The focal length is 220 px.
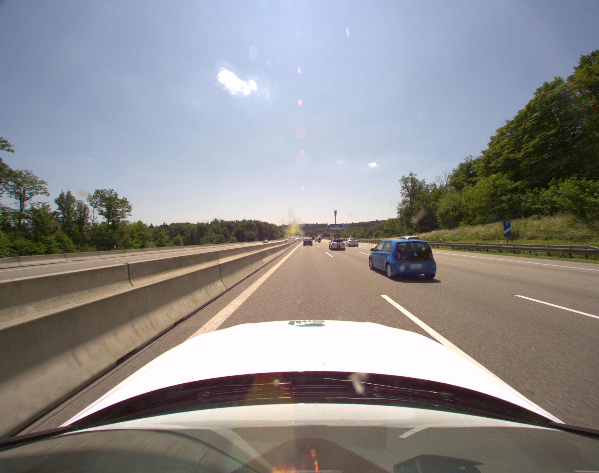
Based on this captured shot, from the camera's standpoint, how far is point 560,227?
18.8 metres

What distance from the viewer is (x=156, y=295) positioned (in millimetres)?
3739

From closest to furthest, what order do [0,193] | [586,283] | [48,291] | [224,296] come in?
[48,291] → [224,296] → [586,283] → [0,193]

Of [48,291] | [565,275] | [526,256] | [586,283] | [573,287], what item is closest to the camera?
[48,291]

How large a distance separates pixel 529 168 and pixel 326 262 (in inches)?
1257

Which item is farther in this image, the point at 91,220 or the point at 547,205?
the point at 91,220

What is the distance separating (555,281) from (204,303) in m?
11.1

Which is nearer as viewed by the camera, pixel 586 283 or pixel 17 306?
pixel 17 306

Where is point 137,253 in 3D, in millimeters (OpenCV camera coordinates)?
(-23625, 2583, 31867)

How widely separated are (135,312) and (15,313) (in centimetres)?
232

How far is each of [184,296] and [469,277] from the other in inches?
369

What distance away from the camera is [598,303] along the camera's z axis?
16.6 ft

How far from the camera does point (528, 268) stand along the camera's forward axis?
423 inches

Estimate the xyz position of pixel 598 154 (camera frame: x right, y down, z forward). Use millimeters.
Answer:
(30626, -8246, 23247)

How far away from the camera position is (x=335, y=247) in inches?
999

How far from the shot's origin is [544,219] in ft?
70.8

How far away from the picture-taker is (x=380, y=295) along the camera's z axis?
5787 mm

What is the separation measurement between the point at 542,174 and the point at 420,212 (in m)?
39.9

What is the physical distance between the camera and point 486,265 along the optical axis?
39.2ft

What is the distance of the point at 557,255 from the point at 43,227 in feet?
237

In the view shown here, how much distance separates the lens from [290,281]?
25.9ft

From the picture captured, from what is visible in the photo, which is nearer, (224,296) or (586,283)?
(224,296)

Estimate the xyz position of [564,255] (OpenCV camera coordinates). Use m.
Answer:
(18.09, 1.37, 15.55)
